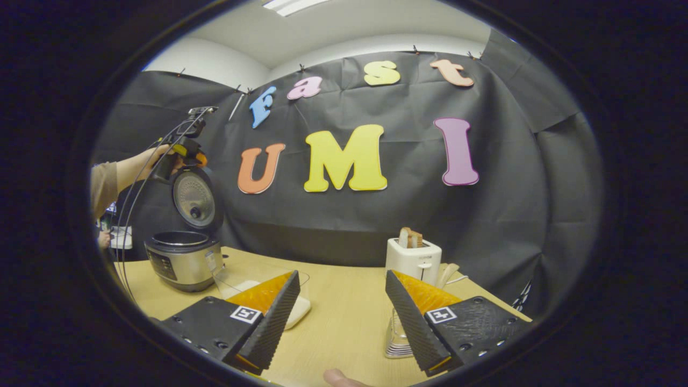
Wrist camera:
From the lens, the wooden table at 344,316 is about 13.0 inches away.
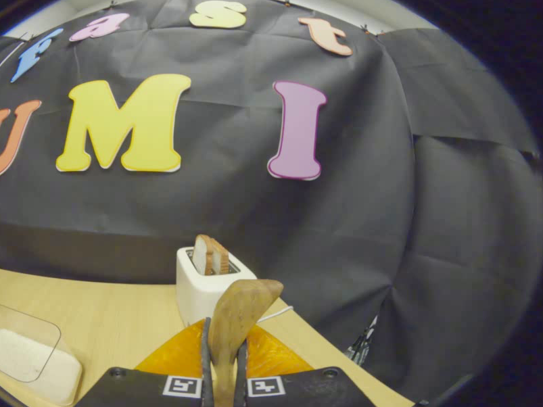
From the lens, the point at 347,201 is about 25.3 inches away.
